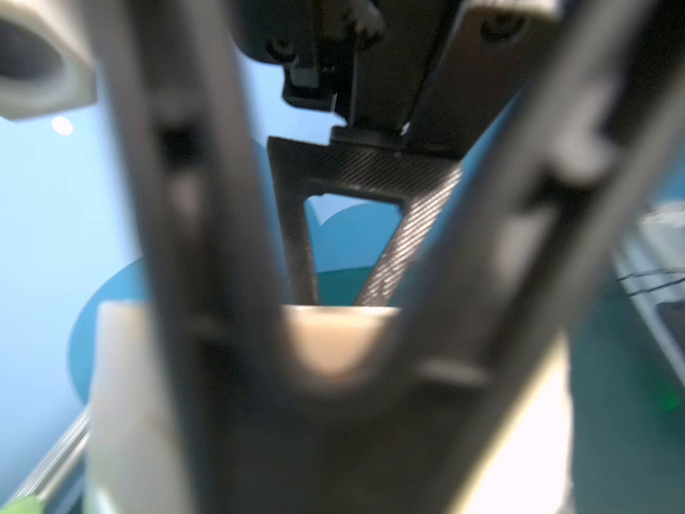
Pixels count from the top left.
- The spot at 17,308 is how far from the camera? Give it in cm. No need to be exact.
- 36 cm.
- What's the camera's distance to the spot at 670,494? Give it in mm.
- 270 mm.
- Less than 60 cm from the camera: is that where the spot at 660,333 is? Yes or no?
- Yes.
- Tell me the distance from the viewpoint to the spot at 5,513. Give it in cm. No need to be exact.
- 15 cm.
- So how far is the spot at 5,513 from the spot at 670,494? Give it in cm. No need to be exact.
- 48 cm.
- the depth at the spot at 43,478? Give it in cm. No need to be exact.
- 35 cm.
